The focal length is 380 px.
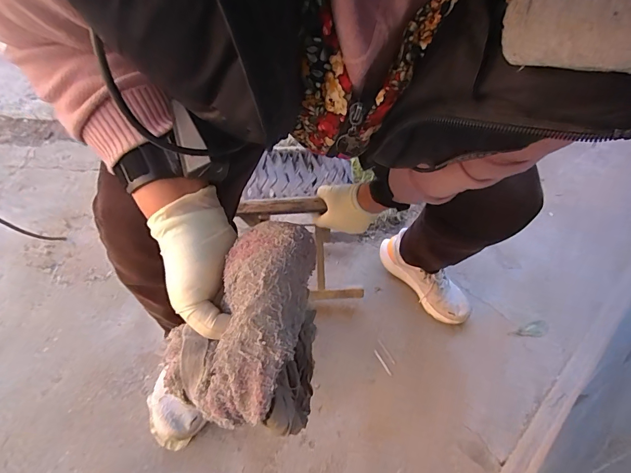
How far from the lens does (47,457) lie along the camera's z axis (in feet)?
2.09

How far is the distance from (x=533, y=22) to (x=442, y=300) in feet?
2.49

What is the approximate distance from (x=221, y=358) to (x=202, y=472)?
1.555ft

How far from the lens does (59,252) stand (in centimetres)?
95.1

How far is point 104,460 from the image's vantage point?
24.96 inches

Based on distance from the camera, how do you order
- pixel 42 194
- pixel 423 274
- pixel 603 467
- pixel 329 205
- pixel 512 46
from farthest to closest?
pixel 42 194, pixel 423 274, pixel 329 205, pixel 603 467, pixel 512 46

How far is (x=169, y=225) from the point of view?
0.32 meters

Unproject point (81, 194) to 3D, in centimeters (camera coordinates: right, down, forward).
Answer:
(-63.7, -11.5, 110.7)

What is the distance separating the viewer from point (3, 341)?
2.568ft

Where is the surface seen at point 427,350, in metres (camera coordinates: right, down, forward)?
(0.249, 0.252, 0.807)

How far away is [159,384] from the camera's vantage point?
0.69 meters

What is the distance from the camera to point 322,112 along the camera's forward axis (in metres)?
0.25

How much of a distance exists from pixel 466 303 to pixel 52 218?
105.8cm

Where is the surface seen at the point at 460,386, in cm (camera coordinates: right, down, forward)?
(29.7, 30.6, 73.7)

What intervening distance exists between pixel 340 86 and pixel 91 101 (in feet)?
0.67

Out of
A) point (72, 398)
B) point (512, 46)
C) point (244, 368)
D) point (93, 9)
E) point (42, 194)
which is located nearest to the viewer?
point (512, 46)

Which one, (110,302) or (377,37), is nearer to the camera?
(377,37)

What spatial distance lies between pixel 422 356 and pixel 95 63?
745mm

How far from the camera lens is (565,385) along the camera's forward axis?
671 mm

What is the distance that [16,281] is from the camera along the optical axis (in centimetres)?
89.2

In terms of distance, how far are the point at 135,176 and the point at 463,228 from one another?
475 millimetres

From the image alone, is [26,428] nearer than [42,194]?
Yes

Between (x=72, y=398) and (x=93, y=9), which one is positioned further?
(x=72, y=398)
